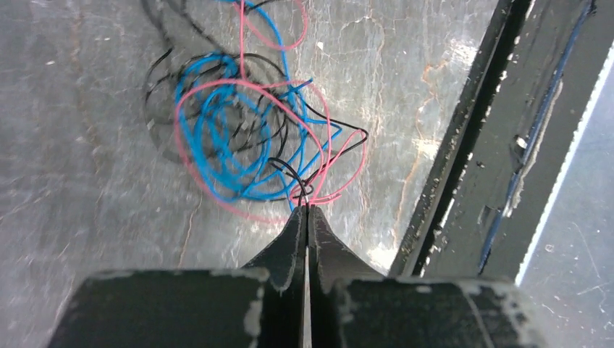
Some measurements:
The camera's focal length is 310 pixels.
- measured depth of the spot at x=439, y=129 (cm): 25.1
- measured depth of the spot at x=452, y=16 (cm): 23.8
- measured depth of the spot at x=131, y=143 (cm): 17.6
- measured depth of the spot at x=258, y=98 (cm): 19.6
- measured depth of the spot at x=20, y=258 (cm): 16.6
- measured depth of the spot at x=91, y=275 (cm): 17.9
